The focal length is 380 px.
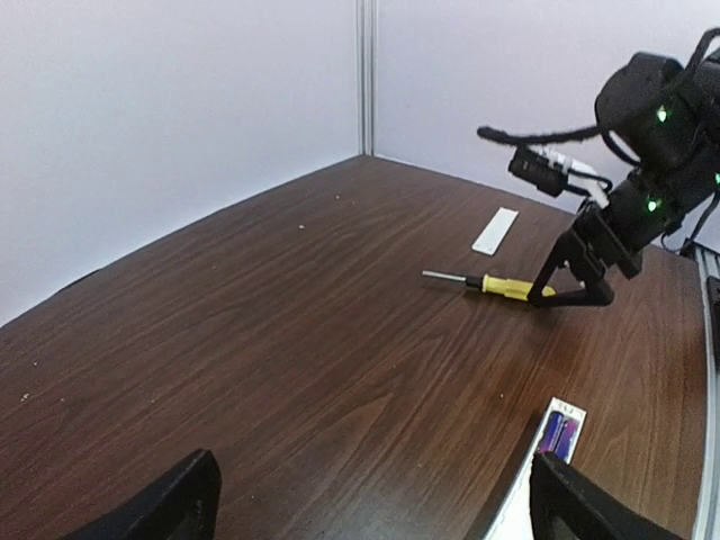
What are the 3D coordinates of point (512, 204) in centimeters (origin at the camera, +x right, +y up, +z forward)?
(23.8, 12.8, 59.4)

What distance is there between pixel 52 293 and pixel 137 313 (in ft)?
0.679

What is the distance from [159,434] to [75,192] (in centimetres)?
38.3

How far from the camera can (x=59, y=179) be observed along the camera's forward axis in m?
0.387

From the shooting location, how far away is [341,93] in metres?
0.743

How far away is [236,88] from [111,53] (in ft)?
0.736

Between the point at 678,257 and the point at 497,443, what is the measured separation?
1.577ft

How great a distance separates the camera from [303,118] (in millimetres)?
690

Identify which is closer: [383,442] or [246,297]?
[383,442]

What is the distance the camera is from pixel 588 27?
1.480ft

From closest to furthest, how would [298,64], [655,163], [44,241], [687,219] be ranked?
[655,163] < [44,241] < [687,219] < [298,64]

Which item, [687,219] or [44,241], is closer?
[44,241]

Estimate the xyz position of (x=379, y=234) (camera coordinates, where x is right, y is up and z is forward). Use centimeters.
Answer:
(1.4, 6.2, 50.5)

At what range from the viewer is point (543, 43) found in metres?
0.513

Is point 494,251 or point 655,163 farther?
point 494,251

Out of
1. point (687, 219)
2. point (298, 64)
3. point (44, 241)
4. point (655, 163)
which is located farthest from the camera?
point (298, 64)

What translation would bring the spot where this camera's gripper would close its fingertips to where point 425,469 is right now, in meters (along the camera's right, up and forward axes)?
(0.038, -0.077, 0.144)

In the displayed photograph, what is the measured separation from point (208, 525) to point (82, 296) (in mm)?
462

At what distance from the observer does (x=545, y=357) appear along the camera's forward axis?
0.319 meters

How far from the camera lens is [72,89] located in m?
0.356

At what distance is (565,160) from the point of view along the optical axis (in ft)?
0.932

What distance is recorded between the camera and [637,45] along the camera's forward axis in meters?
0.415

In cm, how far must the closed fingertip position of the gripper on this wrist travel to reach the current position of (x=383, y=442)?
17.5

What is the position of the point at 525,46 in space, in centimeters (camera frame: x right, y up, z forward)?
(27.2, 40.8, 53.7)

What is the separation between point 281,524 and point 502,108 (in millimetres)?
701

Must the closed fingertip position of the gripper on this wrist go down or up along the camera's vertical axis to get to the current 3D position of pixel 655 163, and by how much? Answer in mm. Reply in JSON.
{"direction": "up", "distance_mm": 136}

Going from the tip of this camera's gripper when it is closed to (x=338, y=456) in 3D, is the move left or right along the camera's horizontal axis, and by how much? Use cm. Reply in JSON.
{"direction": "left", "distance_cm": 2.3}
